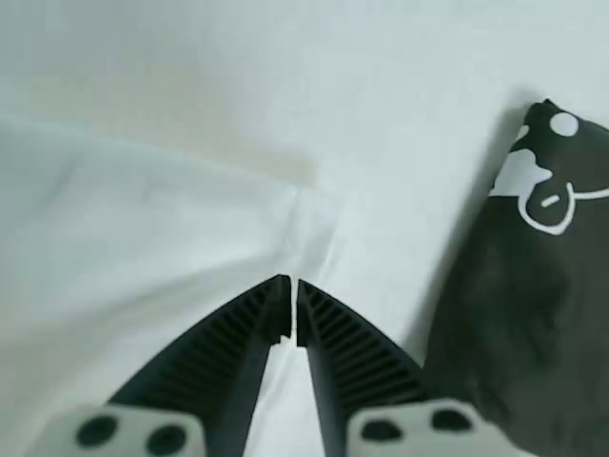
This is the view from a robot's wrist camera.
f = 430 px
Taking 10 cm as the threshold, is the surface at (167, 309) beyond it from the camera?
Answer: yep
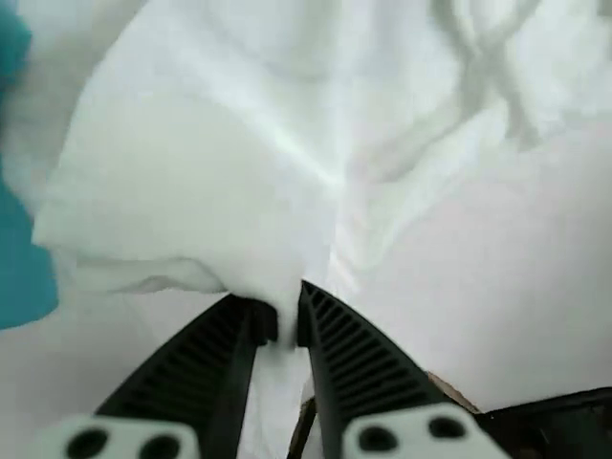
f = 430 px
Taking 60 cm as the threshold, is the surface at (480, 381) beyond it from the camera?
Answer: nope
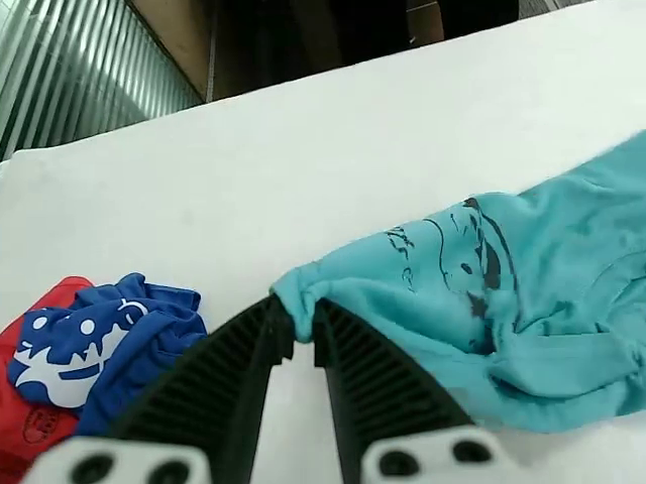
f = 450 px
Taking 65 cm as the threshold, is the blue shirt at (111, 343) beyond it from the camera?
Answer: nope
